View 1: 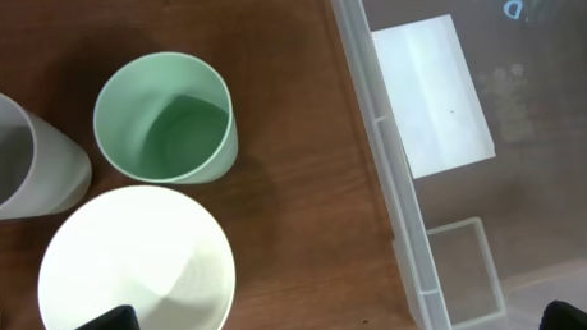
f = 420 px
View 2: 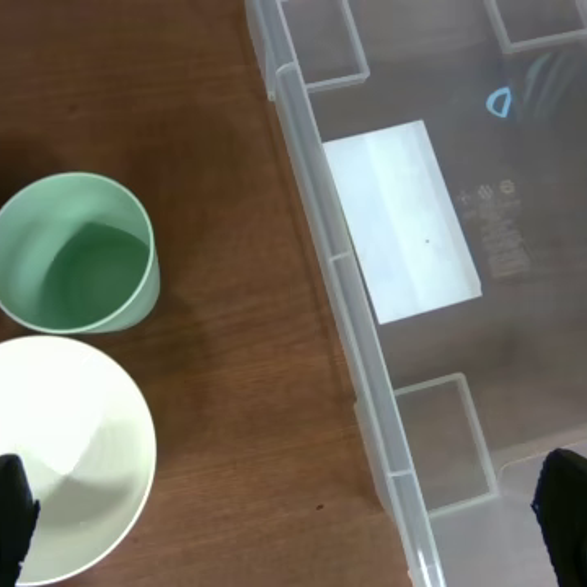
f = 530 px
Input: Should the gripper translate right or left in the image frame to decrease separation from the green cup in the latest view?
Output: Left
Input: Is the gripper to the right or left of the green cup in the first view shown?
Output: Right
